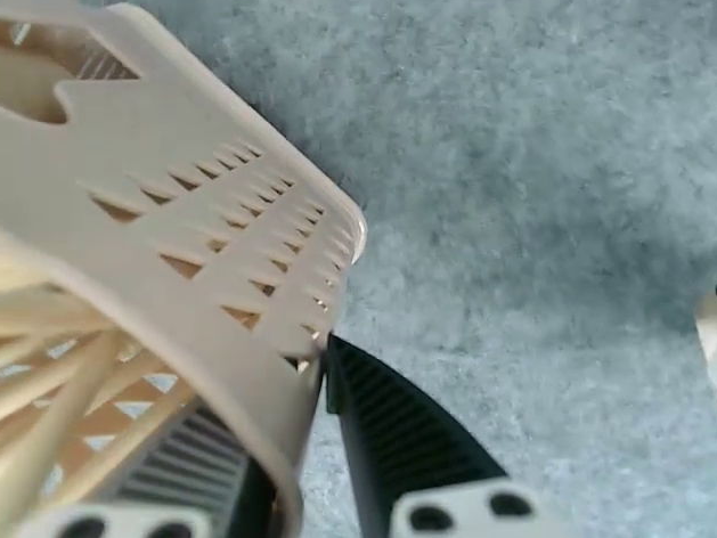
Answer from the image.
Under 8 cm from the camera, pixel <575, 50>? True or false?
False.
